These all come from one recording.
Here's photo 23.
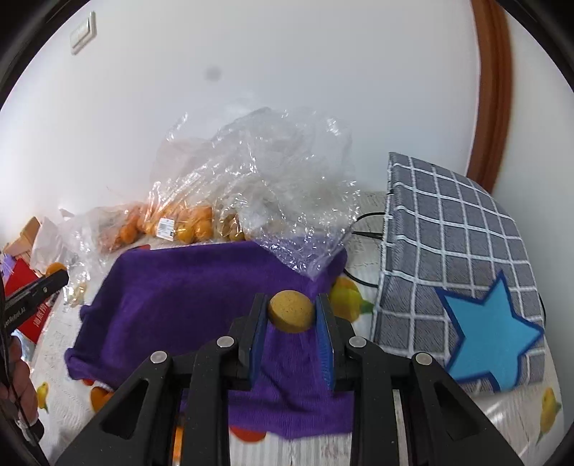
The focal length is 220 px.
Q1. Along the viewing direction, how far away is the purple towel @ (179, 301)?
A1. 26.0cm

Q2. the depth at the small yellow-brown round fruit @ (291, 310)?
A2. 10.7cm

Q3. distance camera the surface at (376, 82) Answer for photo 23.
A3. 28.0cm

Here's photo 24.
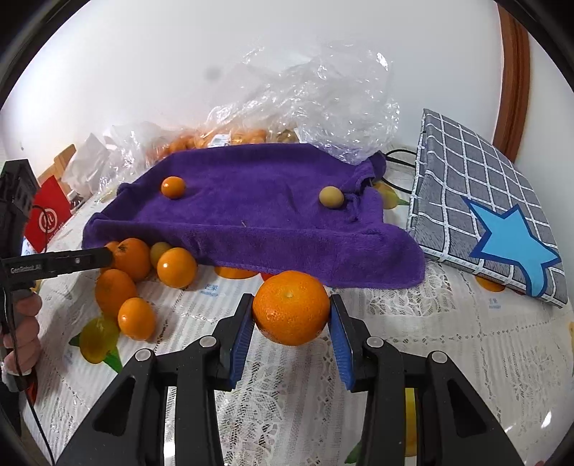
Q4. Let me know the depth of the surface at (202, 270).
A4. 18.5cm

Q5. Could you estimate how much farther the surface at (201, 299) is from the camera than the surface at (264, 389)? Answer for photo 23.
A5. 9.1cm

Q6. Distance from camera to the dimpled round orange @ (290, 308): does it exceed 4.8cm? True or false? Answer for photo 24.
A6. true

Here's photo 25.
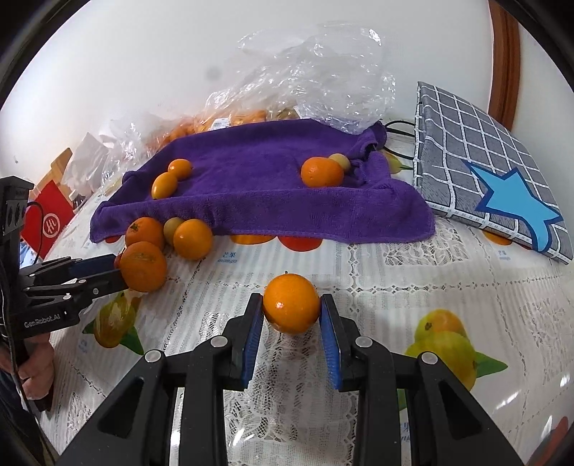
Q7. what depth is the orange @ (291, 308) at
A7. 10.1cm

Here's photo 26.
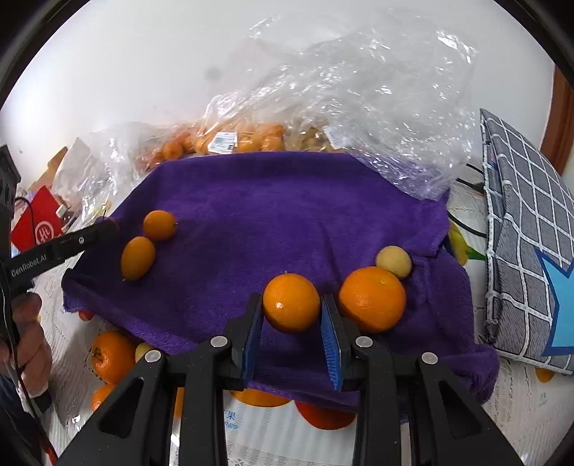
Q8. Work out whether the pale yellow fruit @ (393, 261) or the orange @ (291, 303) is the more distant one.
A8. the pale yellow fruit

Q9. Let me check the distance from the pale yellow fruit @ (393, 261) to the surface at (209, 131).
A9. 34.7cm

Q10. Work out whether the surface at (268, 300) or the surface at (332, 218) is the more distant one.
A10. the surface at (332, 218)

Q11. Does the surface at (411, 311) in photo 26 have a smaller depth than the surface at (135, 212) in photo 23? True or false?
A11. true

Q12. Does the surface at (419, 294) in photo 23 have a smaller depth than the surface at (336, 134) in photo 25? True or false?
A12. true

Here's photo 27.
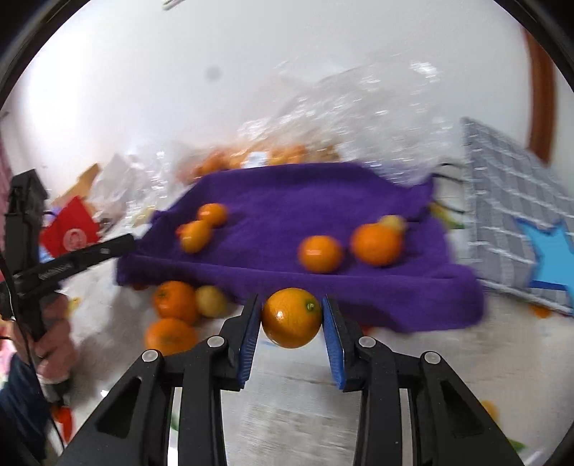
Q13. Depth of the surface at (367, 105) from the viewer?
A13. 28.0cm

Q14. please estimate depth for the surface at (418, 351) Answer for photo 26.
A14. 10.3cm

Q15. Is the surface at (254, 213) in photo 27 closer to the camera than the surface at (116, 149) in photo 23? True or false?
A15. true

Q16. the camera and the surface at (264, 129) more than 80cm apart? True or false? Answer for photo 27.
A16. false

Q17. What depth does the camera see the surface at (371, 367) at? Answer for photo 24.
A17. 6.5cm

